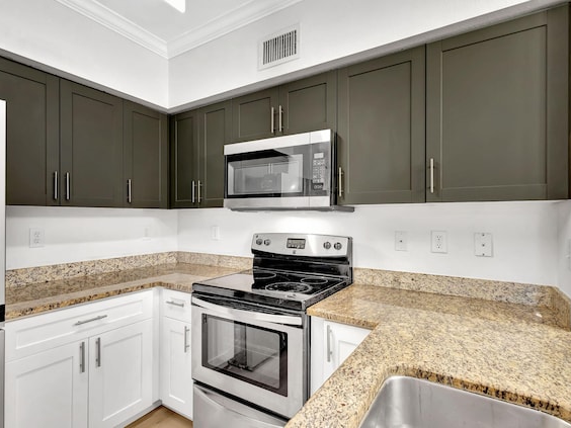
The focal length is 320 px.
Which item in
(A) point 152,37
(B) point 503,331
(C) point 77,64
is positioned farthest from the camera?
(A) point 152,37

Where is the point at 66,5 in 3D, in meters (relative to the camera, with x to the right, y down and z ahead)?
(-1.35, -1.28, 1.97)

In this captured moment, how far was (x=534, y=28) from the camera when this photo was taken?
129 centimetres

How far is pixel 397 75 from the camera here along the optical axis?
1.60m

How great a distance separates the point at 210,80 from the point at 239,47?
318mm

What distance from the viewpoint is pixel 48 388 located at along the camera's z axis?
1.61 m

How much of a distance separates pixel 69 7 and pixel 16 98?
27.8 inches

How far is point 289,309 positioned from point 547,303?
1213 millimetres

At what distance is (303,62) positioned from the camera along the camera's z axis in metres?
1.87

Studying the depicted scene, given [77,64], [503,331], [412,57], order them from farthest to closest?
[77,64]
[412,57]
[503,331]

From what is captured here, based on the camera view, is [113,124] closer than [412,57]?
No

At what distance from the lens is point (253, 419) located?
5.24ft

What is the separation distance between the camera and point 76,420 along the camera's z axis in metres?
1.72

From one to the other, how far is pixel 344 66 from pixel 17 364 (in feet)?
7.28

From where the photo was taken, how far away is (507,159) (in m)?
1.33

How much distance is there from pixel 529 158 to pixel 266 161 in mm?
1299

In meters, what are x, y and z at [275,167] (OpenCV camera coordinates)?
(-0.06, -0.28, 1.91)

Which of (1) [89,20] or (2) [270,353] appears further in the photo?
(1) [89,20]

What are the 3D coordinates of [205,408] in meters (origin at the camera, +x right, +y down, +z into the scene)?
(-0.45, 1.10, 1.80)

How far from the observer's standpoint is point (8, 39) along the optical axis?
5.64 ft

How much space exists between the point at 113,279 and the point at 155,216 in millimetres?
746

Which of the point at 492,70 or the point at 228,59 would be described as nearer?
the point at 492,70

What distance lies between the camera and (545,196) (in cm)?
126
